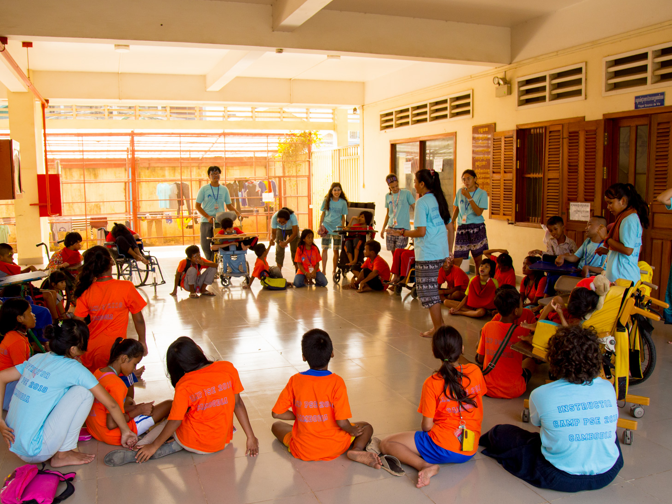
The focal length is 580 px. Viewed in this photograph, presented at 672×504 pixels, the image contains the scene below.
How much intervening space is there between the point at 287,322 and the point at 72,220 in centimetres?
1009

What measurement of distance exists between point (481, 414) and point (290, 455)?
1070mm

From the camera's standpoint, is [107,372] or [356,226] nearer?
[107,372]

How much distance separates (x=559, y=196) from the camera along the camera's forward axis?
7.51m

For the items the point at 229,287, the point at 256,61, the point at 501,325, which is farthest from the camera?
the point at 256,61

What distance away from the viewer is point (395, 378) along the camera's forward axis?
4.46 metres

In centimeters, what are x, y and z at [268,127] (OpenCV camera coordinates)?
(-172, -318, 1464)

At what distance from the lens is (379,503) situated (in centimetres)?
271

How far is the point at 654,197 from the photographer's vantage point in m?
6.30

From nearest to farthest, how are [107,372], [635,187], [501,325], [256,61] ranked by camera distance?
[107,372] < [501,325] < [635,187] < [256,61]

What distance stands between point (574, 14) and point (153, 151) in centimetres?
1103

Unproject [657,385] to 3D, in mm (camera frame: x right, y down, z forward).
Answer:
(2360, 977, 4277)

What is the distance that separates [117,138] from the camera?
1502 cm

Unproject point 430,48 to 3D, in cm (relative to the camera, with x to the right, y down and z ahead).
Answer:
(130, -281, 794)

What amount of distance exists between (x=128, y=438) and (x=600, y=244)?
4.20m

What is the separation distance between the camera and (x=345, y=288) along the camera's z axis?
27.7 ft

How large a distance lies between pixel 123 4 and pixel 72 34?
668 millimetres

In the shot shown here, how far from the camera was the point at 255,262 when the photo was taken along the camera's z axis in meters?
10.0

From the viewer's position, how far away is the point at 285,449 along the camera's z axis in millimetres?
3274

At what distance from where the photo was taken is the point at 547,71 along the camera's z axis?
762cm

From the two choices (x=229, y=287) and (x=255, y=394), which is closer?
(x=255, y=394)

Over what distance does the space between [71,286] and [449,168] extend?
6.29 metres
